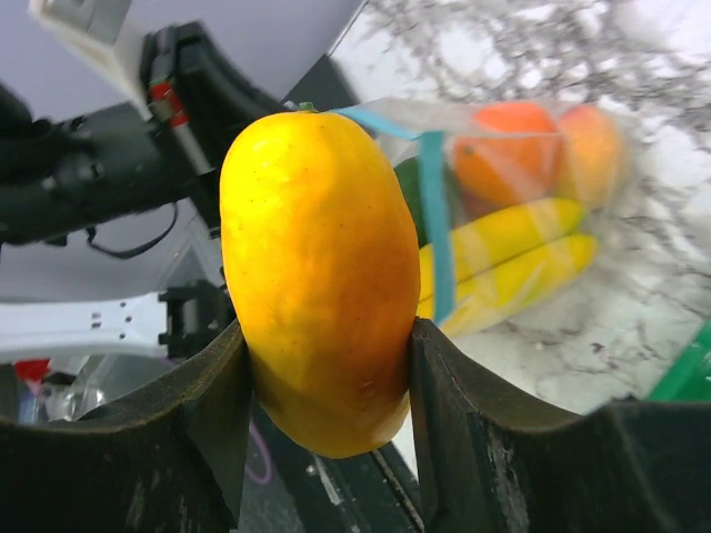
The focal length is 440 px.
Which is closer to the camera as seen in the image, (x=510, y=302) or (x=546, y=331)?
(x=510, y=302)

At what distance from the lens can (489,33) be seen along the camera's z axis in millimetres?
469

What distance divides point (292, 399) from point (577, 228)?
0.27 metres

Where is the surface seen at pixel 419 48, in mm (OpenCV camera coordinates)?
(73, -269, 525)

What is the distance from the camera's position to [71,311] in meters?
0.44

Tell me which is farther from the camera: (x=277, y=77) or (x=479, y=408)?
(x=277, y=77)

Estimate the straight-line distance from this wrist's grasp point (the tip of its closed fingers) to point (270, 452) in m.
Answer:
0.46

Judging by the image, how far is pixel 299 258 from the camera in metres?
0.10

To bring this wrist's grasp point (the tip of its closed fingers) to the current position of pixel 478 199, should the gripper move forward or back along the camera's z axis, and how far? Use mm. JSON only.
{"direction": "forward", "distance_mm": 136}

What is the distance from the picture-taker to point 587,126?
12.45 inches

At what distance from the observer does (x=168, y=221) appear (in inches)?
29.32

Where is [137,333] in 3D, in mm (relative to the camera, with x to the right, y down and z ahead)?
(-231, 67, 450)

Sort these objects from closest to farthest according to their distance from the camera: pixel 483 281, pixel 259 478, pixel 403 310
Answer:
pixel 403 310 < pixel 483 281 < pixel 259 478

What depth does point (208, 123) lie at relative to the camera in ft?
0.70

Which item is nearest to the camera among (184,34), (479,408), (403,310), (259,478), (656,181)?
(479,408)

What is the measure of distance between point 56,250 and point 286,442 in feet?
1.55

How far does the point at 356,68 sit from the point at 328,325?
22.03 inches

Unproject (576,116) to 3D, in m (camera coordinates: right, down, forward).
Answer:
(0.162, -0.115, 0.322)

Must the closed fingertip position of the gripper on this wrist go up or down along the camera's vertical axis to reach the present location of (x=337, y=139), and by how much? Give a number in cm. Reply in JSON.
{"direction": "up", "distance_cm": 5.0}

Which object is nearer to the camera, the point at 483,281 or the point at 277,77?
the point at 483,281

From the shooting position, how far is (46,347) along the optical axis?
42.0cm

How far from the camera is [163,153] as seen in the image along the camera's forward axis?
0.708 ft

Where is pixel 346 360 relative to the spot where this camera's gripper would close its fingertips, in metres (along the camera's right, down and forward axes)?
(0.003, 0.003, -0.039)

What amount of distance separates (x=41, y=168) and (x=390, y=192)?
0.656ft

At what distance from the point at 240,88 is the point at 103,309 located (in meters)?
0.33

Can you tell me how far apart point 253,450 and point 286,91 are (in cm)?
67.2

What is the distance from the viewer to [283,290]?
3.98 inches
